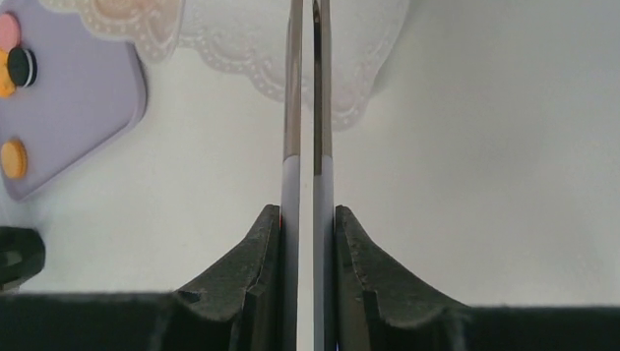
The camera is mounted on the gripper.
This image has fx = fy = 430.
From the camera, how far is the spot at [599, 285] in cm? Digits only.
20.9
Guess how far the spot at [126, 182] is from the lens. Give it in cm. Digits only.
41.5
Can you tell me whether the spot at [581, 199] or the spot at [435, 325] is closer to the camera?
spot at [435, 325]
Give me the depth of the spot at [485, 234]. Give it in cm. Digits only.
23.6
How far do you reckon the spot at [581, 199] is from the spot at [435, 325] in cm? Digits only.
21.1
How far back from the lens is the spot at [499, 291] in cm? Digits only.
23.5
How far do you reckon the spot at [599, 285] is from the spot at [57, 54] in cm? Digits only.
51.8
